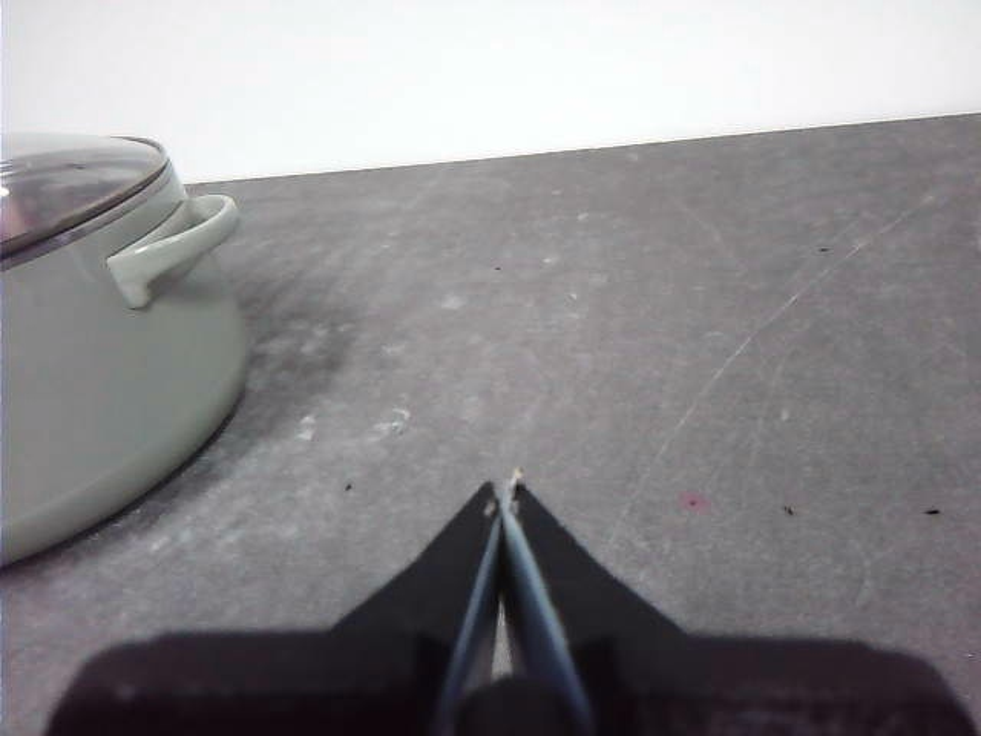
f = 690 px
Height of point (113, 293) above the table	107 mm
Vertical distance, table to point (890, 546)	0 mm
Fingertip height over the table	121 mm
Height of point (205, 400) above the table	38 mm
